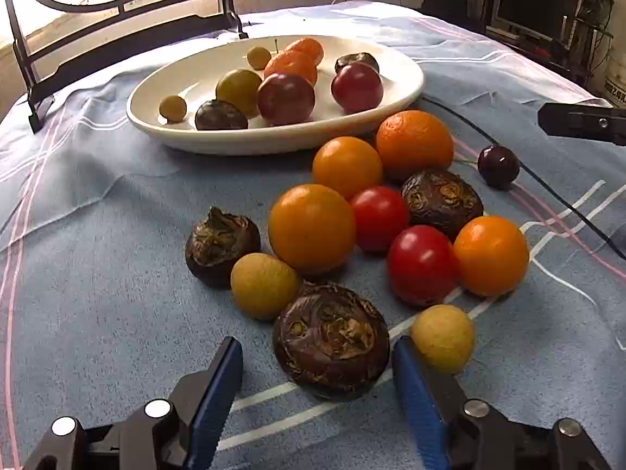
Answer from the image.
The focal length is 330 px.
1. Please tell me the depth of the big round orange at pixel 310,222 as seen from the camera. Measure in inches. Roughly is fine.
Looks like 5 inches.
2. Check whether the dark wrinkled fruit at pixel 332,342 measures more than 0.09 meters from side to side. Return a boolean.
False
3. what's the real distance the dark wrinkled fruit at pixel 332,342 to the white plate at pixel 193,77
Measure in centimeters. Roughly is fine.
Around 32 centimeters.
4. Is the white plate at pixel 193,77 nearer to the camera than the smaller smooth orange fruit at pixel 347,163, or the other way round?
Looks like the smaller smooth orange fruit.
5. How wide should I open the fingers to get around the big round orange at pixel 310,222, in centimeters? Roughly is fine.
Something like 4 centimeters.
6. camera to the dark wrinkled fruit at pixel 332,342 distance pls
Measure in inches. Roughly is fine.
4 inches from the camera.
